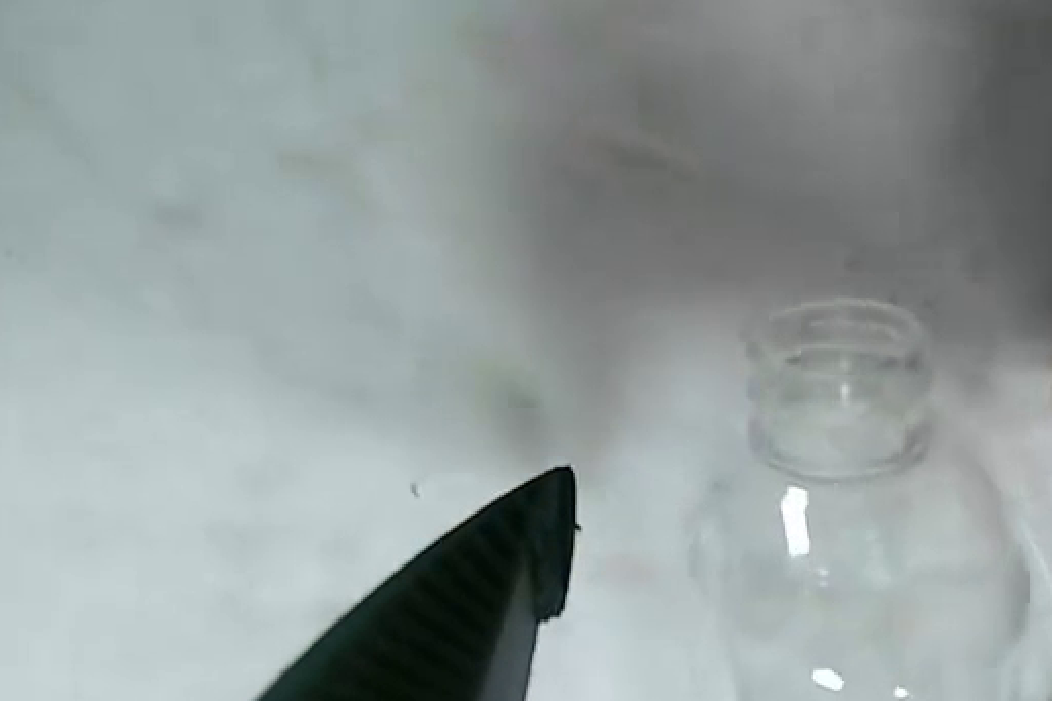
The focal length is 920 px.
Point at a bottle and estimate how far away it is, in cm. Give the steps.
Position in the image: (857, 561)
Edge pixels: (713, 612), (1026, 583)
Size in pixels = sqrt((1026 - 713)^2 + (612 - 583)^2) = 314 px
True size ≈ 6.0 cm
Distance from the camera = focal length * true size / size in pixels = 920 * 6.0 / 314 = 17.6 cm
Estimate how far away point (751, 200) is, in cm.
13.8
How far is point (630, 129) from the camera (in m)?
0.132
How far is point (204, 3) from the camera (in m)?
0.120
